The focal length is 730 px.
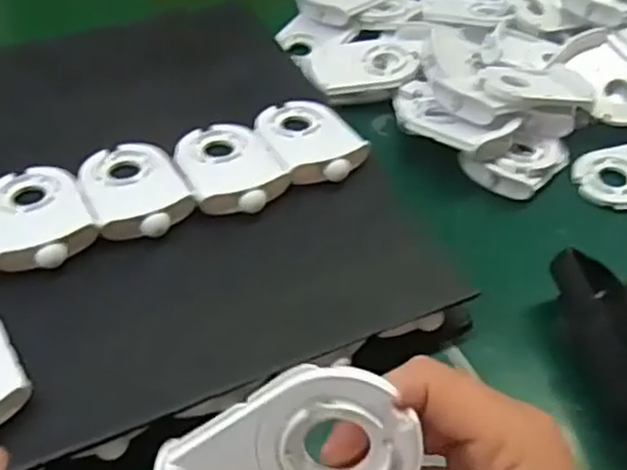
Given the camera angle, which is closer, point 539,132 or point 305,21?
point 539,132

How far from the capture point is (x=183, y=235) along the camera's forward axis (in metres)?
0.44

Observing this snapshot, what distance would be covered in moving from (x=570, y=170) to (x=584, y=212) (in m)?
0.04

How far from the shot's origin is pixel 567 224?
0.49m

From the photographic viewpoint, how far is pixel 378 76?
570mm

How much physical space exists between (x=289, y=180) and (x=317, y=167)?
2.0 centimetres

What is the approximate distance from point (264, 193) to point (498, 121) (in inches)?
7.14

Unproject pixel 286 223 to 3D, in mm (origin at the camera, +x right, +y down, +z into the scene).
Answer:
(-17, -7, 445)

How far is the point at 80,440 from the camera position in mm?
345

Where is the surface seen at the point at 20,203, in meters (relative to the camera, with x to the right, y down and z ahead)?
(-0.179, -0.020, 0.443)

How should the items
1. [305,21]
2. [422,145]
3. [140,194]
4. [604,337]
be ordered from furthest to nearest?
[305,21]
[422,145]
[140,194]
[604,337]

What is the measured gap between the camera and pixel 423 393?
238 mm

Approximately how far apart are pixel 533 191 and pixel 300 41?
0.26 m

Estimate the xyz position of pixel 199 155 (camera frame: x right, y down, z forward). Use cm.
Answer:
(-7.5, -5.2, 47.6)

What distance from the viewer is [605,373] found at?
396 mm

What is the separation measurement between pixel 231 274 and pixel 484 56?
0.977 feet

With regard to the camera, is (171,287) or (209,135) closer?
(171,287)

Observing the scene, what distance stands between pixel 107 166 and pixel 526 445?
0.33m

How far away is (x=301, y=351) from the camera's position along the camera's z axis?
393mm

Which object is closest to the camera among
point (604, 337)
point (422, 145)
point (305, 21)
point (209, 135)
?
point (604, 337)

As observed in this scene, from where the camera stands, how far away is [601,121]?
0.56 meters

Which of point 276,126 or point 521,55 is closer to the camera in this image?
point 276,126

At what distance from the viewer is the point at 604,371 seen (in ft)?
1.30
